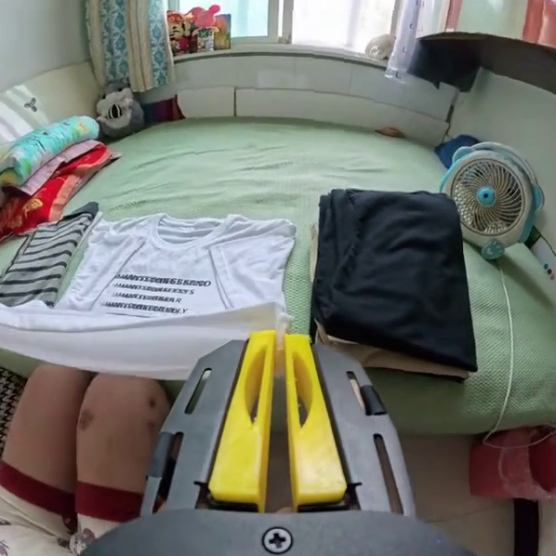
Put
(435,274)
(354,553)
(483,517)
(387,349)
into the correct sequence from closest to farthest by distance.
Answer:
(354,553) → (387,349) → (435,274) → (483,517)

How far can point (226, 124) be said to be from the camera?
1312mm

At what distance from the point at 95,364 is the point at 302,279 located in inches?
15.00

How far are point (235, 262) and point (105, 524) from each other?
48.2 centimetres

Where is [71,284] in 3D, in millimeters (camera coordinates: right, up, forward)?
(-462, 13, 482)

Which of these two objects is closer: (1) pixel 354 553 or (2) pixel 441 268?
(1) pixel 354 553

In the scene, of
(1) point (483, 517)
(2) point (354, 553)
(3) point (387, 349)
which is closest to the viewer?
(2) point (354, 553)

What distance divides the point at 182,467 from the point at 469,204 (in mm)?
783

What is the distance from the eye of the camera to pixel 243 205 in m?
0.662

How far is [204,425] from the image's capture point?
6.7 cm

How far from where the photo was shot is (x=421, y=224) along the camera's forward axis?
1.391 feet

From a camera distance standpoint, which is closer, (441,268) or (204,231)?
(441,268)

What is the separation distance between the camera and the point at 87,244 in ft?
1.841

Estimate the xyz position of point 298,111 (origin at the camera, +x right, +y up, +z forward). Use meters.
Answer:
(0.111, 0.995, 1.406)

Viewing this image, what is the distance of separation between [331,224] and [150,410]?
0.402 metres

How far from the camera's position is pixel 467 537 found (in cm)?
39.2

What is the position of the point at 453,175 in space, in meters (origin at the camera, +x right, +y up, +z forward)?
(0.456, 0.300, 0.588)

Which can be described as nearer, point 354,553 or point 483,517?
point 354,553

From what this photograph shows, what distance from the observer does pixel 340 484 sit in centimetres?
4.9

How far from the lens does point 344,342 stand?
1.047 feet

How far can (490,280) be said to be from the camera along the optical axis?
1.657 ft

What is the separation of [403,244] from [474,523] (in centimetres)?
93.1

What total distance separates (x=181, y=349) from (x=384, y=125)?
1.736 meters
